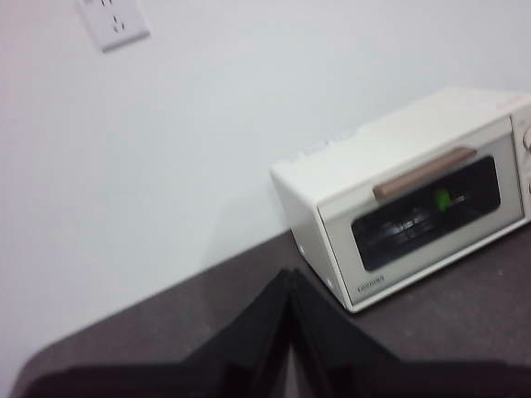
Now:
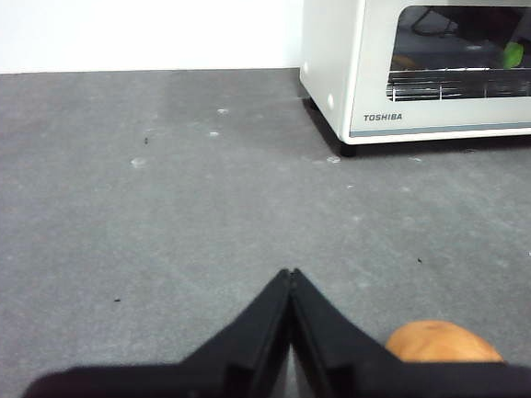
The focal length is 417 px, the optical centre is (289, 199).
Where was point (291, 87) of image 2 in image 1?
[296, 253]
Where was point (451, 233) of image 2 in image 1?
hidden
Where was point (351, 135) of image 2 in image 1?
[353, 304]
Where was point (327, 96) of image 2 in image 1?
[326, 279]
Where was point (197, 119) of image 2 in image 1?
hidden
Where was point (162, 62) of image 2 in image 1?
[194, 269]
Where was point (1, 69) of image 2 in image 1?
[80, 328]
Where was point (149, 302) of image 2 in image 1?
out of view
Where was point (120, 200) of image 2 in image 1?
out of view
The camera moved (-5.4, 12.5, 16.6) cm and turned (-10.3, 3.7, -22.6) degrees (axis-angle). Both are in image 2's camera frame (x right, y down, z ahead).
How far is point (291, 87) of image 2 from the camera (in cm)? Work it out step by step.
Match in image 1: (296, 253)
Lens distortion: small
Corrected for the turn = (296, 253) rotated by (10.3, -3.7, 22.6) degrees = (263, 173)
Disparity in y = 173 - 87 = 86 px
Pixels from centre = 173 - 199 = -26 px
Depth = (focal length * move down - pixels from centre * move ahead) / disparity = (417 * 12.5 - (-26) * 16.6) / 86 = (5212.5 - (-431.6)) / 86 = 5644.1 / 86 = 65.6 cm
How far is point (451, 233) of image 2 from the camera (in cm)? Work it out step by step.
Match in image 1: hidden, so can't triangulate
Estimated depth ~ 35.5 cm
